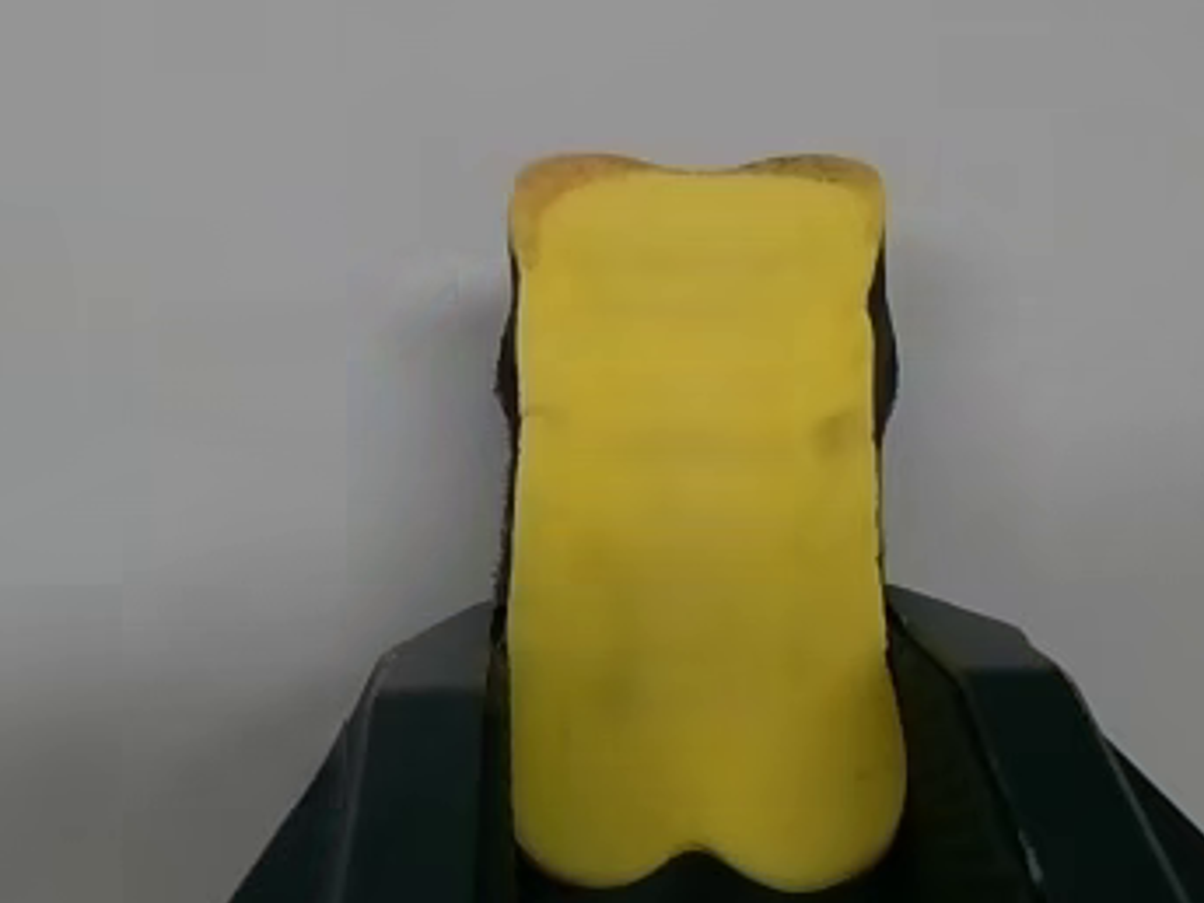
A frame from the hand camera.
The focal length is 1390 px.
Q: How far does the camera sit from the eraser at (701, 551), in cm? A rough figure will do. Say it as you would aloud.
A: Nine centimetres.
Q: would the eraser at (701, 551) be more than 5 centimetres across
A: No.
